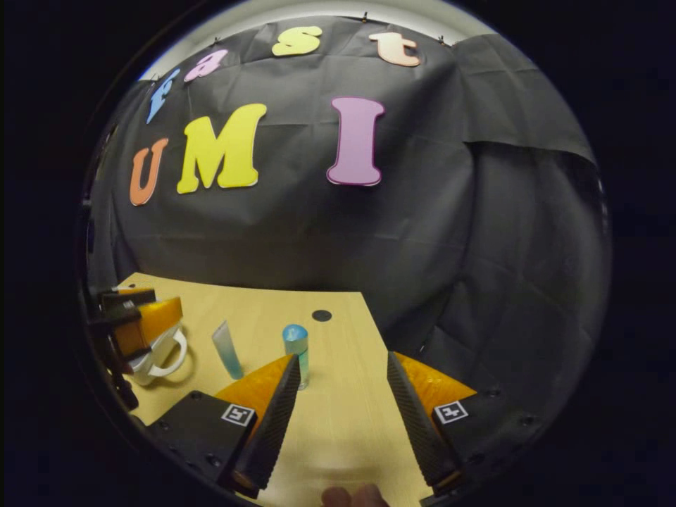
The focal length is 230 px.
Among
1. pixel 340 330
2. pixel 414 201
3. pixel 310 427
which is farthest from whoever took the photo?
pixel 414 201

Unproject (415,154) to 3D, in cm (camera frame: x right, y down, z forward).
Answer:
(26.2, -38.8, 69.4)

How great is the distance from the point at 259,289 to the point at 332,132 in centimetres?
64.8

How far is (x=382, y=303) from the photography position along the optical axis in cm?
82.9

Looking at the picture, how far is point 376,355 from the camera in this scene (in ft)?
1.486

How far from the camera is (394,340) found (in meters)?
0.898

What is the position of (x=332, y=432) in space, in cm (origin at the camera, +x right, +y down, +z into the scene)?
(-0.9, 30.7, 25.1)

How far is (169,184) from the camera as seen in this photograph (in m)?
0.657

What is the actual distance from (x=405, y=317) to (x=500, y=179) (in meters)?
0.705

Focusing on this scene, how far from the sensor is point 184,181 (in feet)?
2.182

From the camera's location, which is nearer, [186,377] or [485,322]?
[186,377]

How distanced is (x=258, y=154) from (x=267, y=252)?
1.210ft

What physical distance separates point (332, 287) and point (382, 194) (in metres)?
0.392

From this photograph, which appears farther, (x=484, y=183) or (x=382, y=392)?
(x=484, y=183)

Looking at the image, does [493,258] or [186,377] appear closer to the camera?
[186,377]

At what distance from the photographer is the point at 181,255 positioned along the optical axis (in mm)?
727

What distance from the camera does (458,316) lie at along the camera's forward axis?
81.7 cm

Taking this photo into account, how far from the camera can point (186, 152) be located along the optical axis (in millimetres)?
633

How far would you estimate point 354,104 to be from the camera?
0.610 m

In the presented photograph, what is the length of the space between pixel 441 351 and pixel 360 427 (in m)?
0.766

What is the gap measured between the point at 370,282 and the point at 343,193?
0.353m

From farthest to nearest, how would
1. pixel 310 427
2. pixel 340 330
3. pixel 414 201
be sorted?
1. pixel 414 201
2. pixel 340 330
3. pixel 310 427

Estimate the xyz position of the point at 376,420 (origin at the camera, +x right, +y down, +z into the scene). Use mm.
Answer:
(64, 302, 275)
